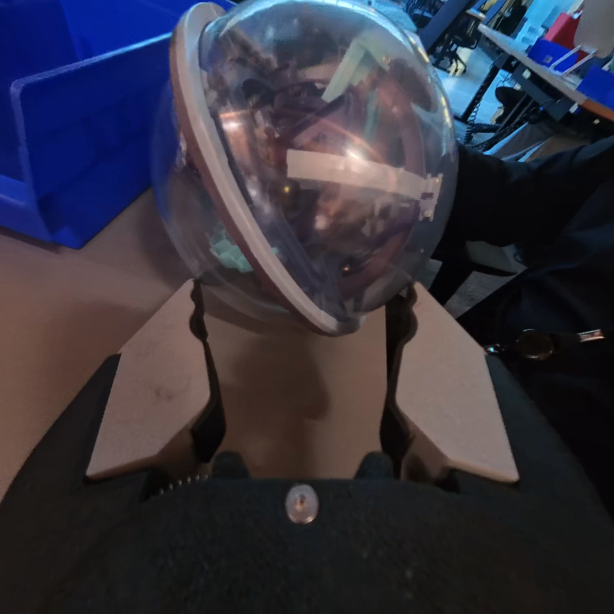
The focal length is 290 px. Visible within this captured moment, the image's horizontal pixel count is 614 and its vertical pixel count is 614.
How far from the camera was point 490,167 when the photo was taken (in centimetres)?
37.2

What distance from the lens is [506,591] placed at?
4.1 cm

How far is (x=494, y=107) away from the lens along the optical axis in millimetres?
3906

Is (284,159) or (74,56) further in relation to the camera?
(74,56)

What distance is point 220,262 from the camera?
0.11 meters

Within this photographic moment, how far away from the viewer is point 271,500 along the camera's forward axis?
0.05 meters

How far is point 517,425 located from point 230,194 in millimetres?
94

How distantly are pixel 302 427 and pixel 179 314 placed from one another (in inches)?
4.13

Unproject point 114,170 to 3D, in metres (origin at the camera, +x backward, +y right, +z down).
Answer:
(-0.193, -0.132, -0.093)

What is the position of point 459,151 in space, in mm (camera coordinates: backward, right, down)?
(-361, 192, -196)

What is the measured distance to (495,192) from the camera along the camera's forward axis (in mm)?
382

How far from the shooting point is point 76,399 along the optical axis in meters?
0.07

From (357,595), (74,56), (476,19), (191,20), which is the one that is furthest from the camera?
(476,19)

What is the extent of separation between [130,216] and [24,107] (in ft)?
0.35

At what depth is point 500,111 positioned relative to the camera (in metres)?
3.19

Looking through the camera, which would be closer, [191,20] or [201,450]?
[201,450]

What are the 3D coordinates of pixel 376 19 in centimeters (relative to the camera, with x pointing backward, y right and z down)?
(-10.6, 2.6, -10.7)

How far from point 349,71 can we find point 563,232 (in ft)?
1.20

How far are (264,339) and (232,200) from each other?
0.408 feet

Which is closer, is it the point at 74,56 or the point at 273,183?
the point at 273,183

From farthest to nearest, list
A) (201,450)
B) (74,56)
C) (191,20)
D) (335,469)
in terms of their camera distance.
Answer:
(74,56) > (335,469) > (191,20) > (201,450)

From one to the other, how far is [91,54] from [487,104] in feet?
16.86

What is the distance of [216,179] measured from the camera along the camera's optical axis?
0.08 metres
